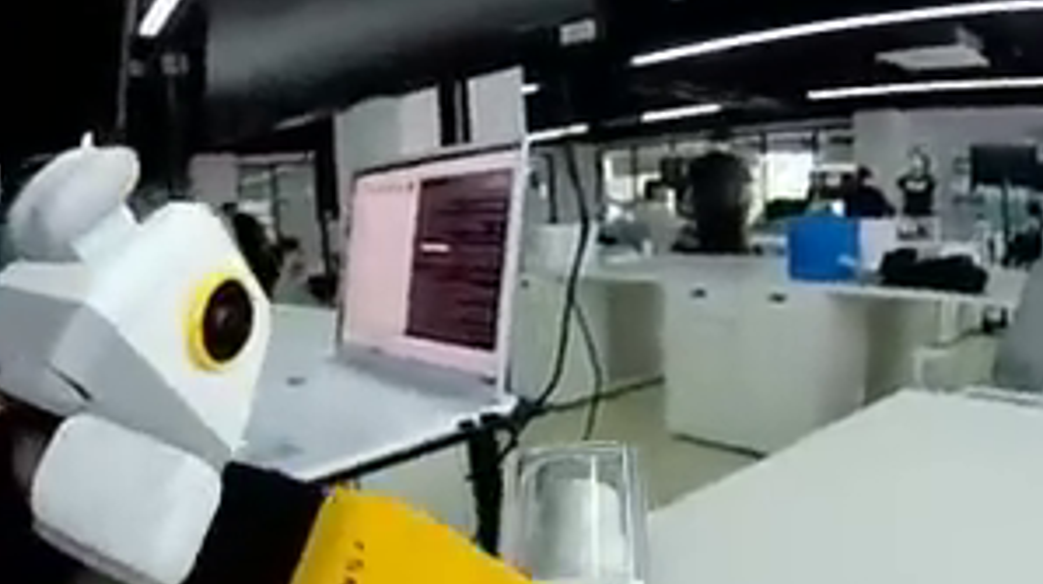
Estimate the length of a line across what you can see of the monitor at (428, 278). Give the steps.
True span ≈ 22.0 cm
Edges: (419, 364), (443, 155)
Span in the image = sqrt((443 - 419)^2 + (364 - 155)^2) = 210 px
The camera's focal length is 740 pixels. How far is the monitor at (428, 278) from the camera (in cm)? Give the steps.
Depth = focal length * true span / span in the image = 740 * 22.0 / 210 = 77.5 cm
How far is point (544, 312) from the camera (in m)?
3.894
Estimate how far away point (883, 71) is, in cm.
515.7
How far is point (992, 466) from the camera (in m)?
0.780
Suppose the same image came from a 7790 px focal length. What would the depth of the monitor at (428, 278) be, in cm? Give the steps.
Depth = focal length * true span / span in the image = 7790 * 22.0 / 210 = 816.1 cm
